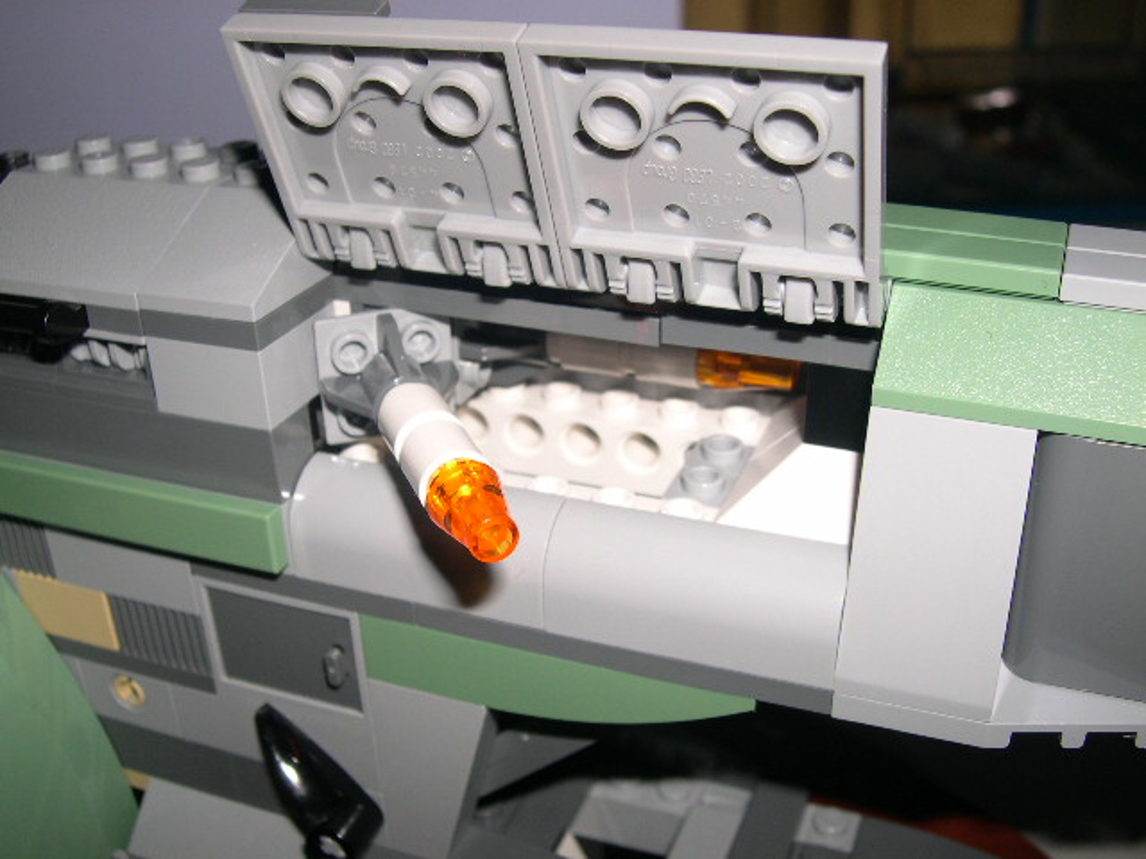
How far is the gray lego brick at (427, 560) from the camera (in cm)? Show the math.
Endpoints: (289, 510), (544, 565)
Actual span ≈ 3.1 cm
Span in the image = √((544 - 289)² + (565 - 510)²) = 261 px
Focal length ≈ 1260 px
Distance = focal length · actual span / span in the image = 1260 · 3.1 / 261 = 15.0 cm
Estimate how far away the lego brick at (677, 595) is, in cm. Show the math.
Endpoints: (544, 572), (839, 617)
Actual span ≈ 3.2 cm
Span in the image = √((839 - 544)² + (617 - 572)²) = 298 px
Distance = focal length · actual span / span in the image = 1260 · 3.2 / 298 = 13.5 cm
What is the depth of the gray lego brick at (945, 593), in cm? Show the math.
Endpoints: (962, 420), (915, 731)
Actual span ≈ 3.1 cm
Span in the image = √((962 - 915)² + (731 - 420)²) = 315 px
Distance = focal length · actual span / span in the image = 1260 · 3.1 / 315 = 12.4 cm
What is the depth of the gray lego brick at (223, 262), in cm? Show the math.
Endpoints: (145, 276), (329, 275)
Actual span ≈ 2.1 cm
Span in the image = √((329 - 145)² + (276 - 275)²) = 184 px
Distance = focal length · actual span / span in the image = 1260 · 2.1 / 184 = 14.4 cm
